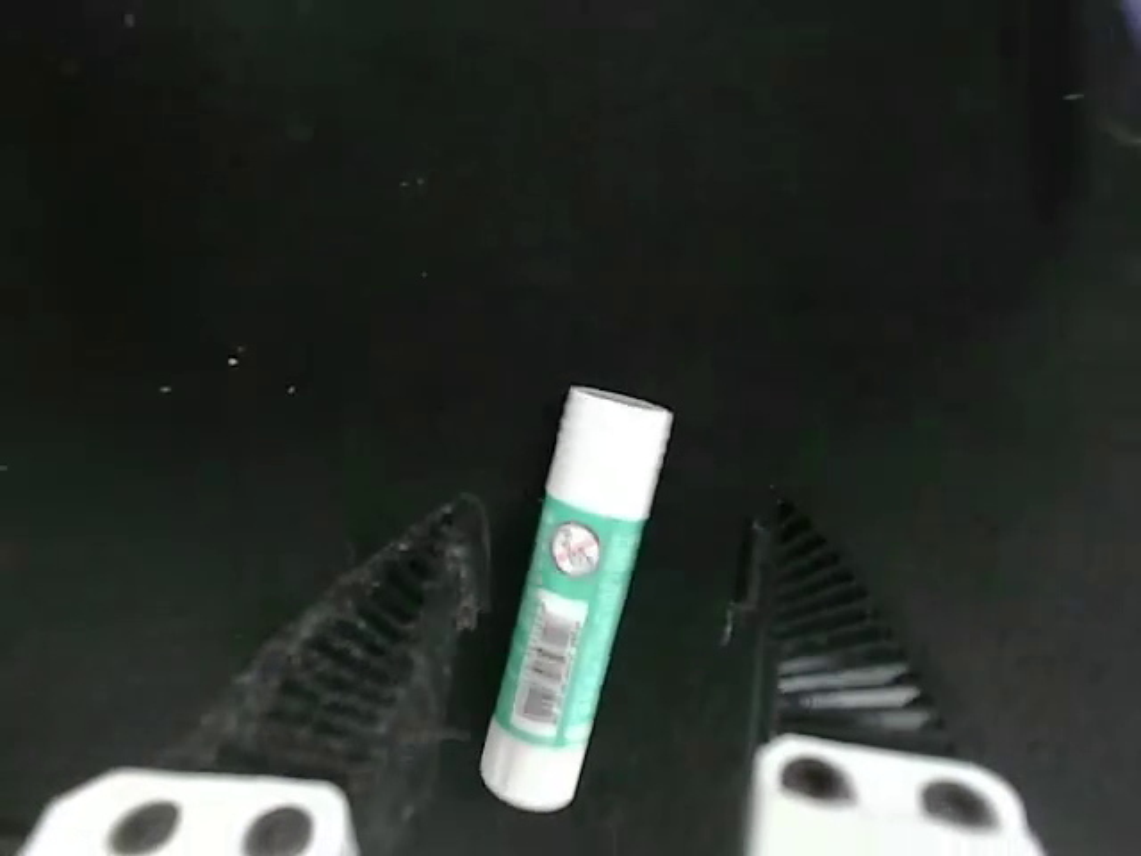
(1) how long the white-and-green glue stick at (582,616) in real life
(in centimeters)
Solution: 8.7
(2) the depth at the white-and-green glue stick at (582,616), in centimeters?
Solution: 15.5
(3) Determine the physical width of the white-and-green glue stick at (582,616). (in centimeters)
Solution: 2.0
